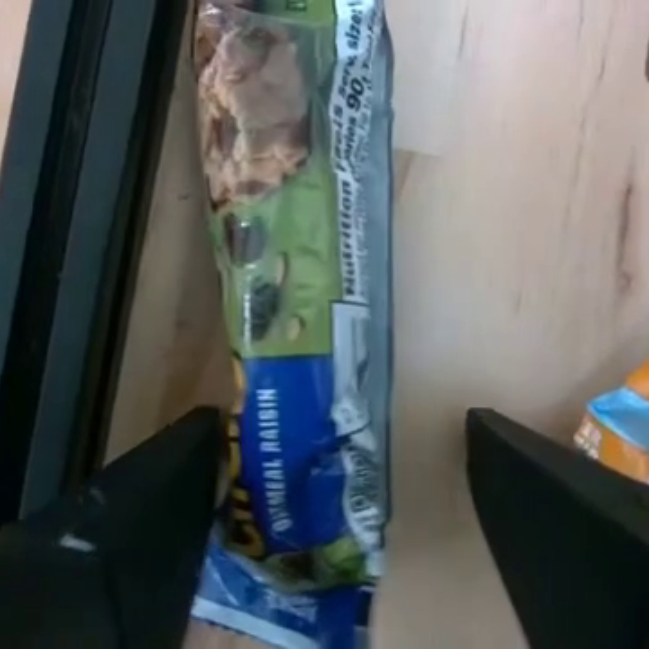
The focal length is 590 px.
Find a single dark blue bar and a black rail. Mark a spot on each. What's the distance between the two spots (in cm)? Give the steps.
Single dark blue bar: pixel (294, 307), depth ≈ 8.1 cm
Black rail: pixel (53, 271), depth ≈ 9.4 cm
Offset across the image ≈ 3.9 cm
Depth offset = 9.4 - 8.1 = 1.3 cm
Total distance = √(offset across the image² + depth offset²) = √(3.9² + 1.3²) = 4.1 cm
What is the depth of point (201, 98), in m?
0.09
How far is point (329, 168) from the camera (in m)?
0.09
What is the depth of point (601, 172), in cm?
11.0
